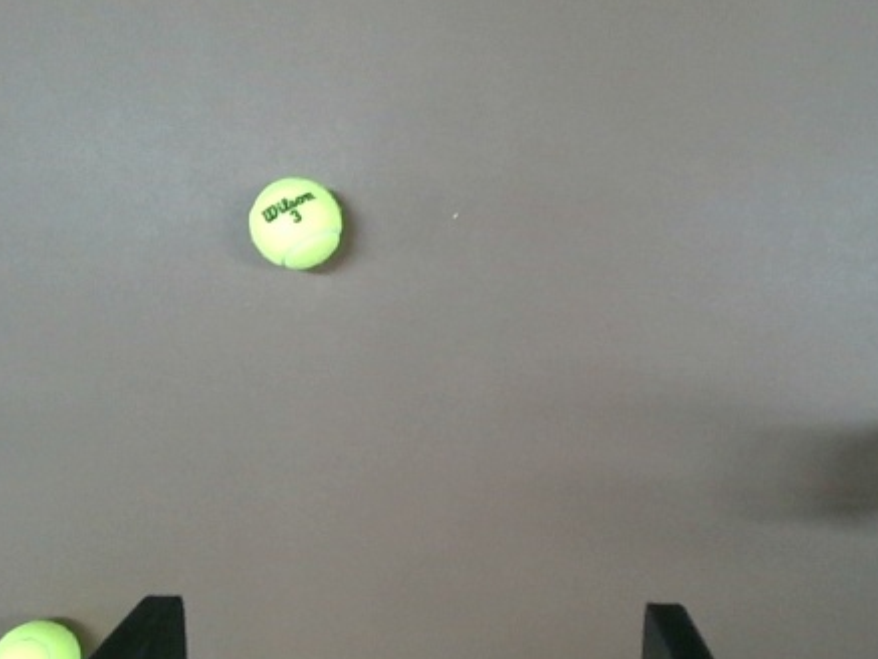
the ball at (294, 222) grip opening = 68 millimeters
